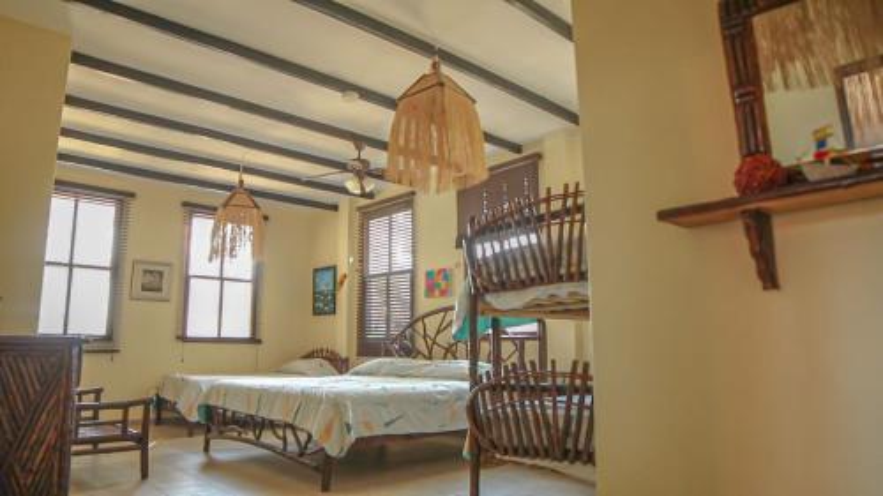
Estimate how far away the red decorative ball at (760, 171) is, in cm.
132.5
